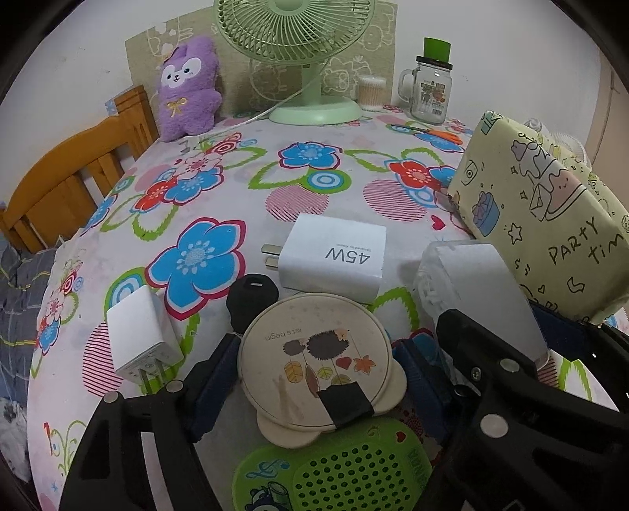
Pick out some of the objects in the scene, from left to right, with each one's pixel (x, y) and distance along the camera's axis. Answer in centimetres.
white power adapter: [143, 341], 9.8 cm
white power adapter: [345, 258], 12.6 cm
cotton swab container: [370, 94], 37.6 cm
glass mason jar: [428, 101], 33.2 cm

